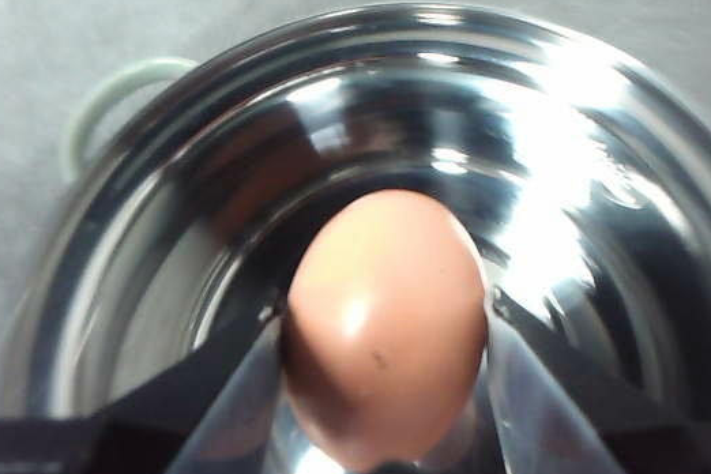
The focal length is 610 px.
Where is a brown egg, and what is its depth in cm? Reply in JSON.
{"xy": [384, 328], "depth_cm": 11.1}
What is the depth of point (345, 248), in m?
0.12
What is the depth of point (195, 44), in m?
0.41
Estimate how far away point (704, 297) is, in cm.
17.8
